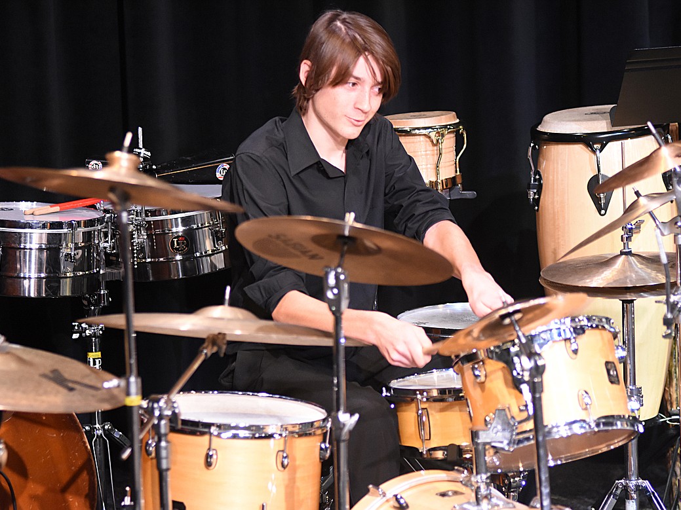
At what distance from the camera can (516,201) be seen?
7145 millimetres

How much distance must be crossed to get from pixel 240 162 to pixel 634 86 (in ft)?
3.85

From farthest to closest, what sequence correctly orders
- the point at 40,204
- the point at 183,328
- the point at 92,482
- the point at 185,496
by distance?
the point at 40,204, the point at 92,482, the point at 185,496, the point at 183,328

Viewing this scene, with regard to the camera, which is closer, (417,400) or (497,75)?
(417,400)

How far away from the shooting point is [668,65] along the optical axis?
17.2 ft

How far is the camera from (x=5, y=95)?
22.9 ft

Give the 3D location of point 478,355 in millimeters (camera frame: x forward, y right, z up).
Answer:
(4073, 292, -212)

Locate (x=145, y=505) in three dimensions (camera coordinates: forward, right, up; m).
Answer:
(4.31, -0.44, -0.56)

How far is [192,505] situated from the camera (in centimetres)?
406

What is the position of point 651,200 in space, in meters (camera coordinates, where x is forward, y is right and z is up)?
(4.29, 0.69, 0.12)

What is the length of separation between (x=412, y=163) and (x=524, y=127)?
4.61 feet

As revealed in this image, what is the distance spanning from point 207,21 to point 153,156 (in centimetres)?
54

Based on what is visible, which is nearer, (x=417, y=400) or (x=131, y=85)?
(x=417, y=400)

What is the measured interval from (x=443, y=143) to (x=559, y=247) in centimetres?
61

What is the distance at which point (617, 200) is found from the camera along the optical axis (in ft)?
19.3

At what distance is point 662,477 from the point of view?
648 centimetres

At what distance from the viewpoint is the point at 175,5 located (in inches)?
280

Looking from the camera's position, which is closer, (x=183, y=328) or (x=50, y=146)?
(x=183, y=328)

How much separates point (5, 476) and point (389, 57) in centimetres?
142

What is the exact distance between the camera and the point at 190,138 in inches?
286

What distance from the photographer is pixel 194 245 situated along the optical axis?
6.10 metres

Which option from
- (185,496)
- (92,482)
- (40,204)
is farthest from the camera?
(40,204)

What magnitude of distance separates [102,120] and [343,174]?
7.18 ft
